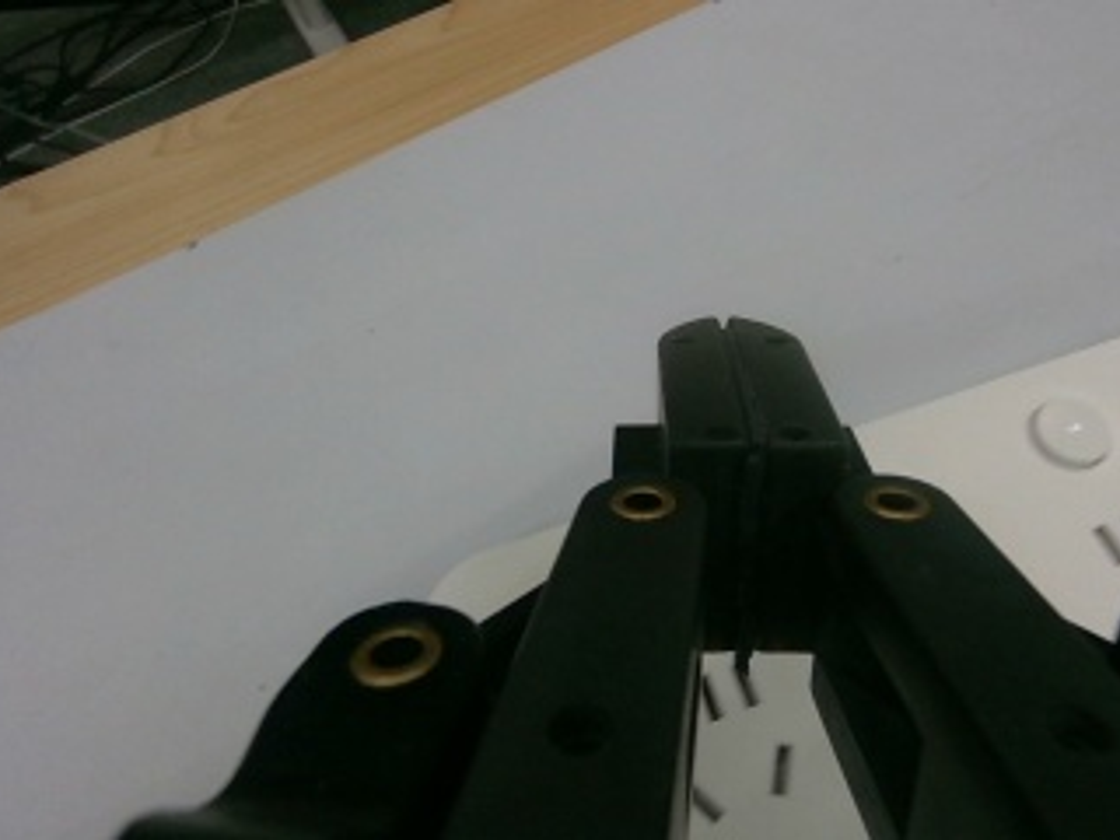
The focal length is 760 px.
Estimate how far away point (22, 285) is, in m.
0.25
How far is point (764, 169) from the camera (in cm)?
24.6
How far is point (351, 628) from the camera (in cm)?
6.3
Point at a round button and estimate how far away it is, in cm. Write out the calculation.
Location: (1069, 428)
Endpoints: (1043, 405), (1098, 459)
Size in pixels = sqrt((1098 - 1043)**2 + (459 - 405)**2) = 77 px
True size ~ 1.4 cm
Distance = focal length * true size / size in pixels = 760 * 1.4 / 77 = 13.8 cm
